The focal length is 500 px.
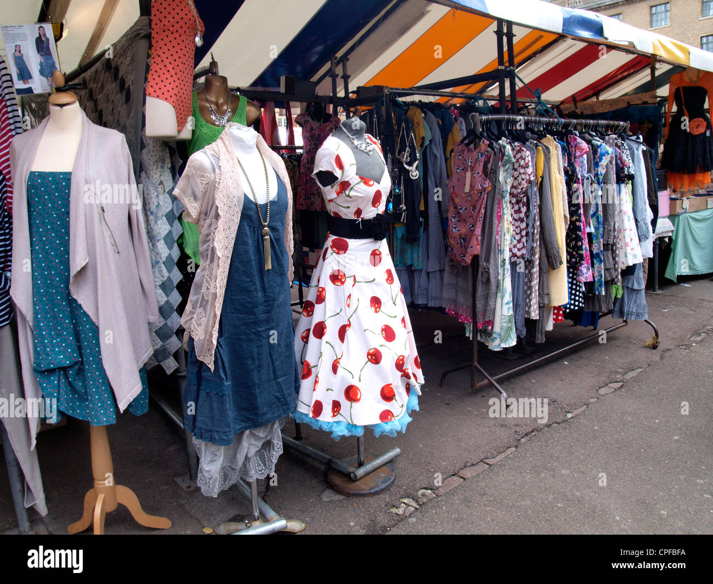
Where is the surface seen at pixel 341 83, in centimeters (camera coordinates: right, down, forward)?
(-15, -213, 516)

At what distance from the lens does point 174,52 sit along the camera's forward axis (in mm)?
2363

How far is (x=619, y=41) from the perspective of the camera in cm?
403

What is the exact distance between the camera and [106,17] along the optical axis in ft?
10.7

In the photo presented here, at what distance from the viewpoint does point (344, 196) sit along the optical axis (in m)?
2.55

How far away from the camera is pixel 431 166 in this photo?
4.10 meters

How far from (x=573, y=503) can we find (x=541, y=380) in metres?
1.68

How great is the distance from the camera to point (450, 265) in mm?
3934

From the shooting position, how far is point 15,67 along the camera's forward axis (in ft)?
7.98

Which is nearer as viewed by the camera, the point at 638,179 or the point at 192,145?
the point at 192,145

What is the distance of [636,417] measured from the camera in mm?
3555

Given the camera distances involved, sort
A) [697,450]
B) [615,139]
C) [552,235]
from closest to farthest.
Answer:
[697,450], [552,235], [615,139]

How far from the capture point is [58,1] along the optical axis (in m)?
2.92

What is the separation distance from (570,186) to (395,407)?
7.97 ft

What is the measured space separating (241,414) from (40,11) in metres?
2.74

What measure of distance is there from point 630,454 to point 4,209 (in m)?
3.62

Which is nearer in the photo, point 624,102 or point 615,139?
point 615,139

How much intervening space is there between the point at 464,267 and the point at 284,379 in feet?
6.42

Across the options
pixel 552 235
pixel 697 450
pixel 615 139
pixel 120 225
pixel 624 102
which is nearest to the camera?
pixel 120 225

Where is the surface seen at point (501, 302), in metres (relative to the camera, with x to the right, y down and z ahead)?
(1.04, 0.08, 3.61)

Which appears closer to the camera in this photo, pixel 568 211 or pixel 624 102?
pixel 568 211

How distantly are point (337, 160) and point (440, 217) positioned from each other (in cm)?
184

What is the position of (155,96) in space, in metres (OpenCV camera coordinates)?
(-0.91, -0.88, 2.28)
